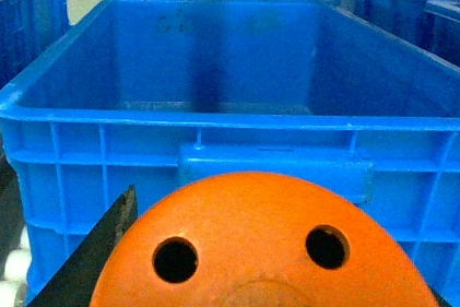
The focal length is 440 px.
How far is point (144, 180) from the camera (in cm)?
25.2
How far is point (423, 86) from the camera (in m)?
0.355
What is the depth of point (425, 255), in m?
0.276
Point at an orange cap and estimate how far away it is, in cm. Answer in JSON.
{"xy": [264, 283], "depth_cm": 6.4}
